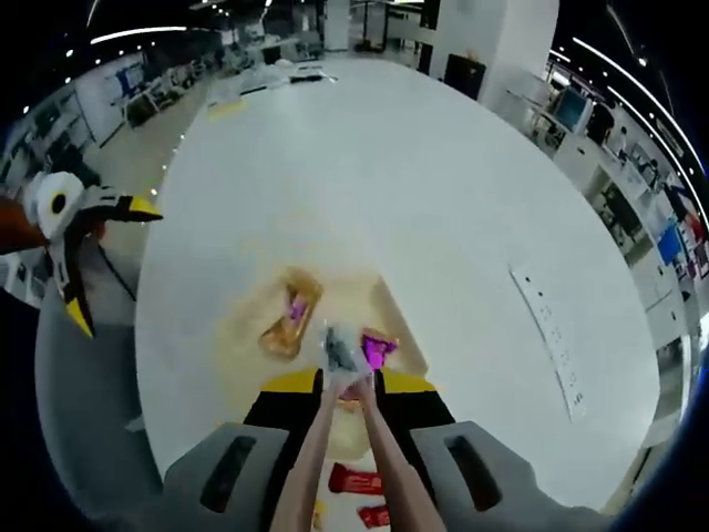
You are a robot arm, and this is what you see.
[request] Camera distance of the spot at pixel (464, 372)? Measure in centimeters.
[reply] I'd estimate 23.2 cm.
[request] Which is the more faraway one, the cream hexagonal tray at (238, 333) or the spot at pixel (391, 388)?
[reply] I'd go with the cream hexagonal tray at (238, 333).
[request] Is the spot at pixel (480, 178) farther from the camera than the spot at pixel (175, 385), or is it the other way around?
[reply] That's the spot at pixel (480, 178).
